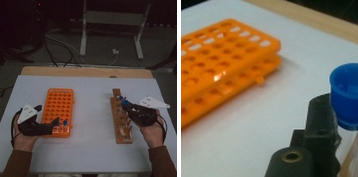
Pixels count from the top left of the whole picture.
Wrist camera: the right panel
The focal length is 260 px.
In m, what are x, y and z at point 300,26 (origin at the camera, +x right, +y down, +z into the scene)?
(0.062, -0.119, 0.505)

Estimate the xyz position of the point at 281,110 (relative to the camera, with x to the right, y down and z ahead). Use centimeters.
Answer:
(1.6, 2.9, 33.4)

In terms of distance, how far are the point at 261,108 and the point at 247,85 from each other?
40 millimetres

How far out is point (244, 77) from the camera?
363 millimetres

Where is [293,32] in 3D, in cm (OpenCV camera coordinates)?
(4.6, -10.4, 48.9)

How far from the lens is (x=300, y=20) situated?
56.6 centimetres

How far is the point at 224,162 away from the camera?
0.942ft

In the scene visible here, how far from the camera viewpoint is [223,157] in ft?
0.958

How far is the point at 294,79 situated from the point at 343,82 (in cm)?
31.2

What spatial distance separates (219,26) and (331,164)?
0.383 meters

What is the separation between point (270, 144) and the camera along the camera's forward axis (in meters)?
0.296

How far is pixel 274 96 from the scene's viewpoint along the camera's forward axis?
1.172ft

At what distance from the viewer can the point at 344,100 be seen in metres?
0.066

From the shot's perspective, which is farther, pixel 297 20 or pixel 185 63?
pixel 297 20

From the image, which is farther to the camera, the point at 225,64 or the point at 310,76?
the point at 310,76

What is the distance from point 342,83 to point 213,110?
295 millimetres

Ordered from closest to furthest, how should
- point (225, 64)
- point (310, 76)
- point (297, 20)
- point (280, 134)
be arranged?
point (280, 134)
point (225, 64)
point (310, 76)
point (297, 20)

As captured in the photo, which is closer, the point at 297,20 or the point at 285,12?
the point at 297,20

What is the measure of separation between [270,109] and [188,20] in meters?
0.322

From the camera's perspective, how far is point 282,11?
0.610 m

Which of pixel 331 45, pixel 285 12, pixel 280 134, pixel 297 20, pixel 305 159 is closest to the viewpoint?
pixel 305 159

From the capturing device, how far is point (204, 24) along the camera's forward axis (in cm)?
55.0

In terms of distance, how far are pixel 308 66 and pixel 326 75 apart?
36 mm
